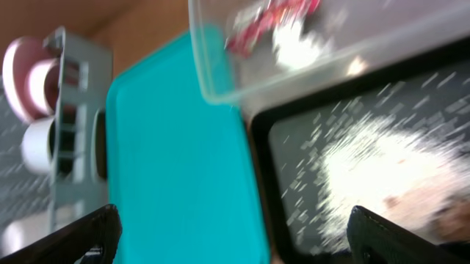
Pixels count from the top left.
Operator: left or right of the gripper, the black tray @ column 448, row 59?
Robot: right
Operator: In the camera's picture, would you move the gripper up or down to point at the black tray @ column 448, row 59?
Robot: up
Operator: What is the forward (approach-axis) distance from the jaw tips to the black tray @ column 448, row 59?
Robot: 17.3 cm
